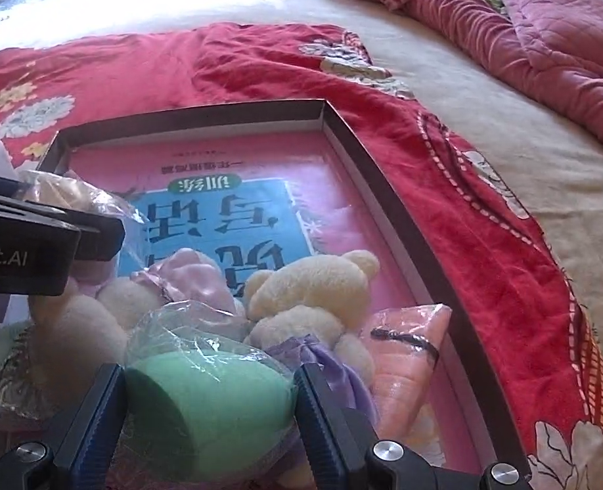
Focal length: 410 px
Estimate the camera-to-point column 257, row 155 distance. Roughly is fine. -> 12 in
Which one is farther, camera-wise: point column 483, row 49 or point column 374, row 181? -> point column 483, row 49
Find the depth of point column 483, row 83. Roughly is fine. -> 21 in
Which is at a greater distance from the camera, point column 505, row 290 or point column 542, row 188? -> point column 542, row 188
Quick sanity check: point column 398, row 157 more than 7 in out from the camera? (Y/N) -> Y
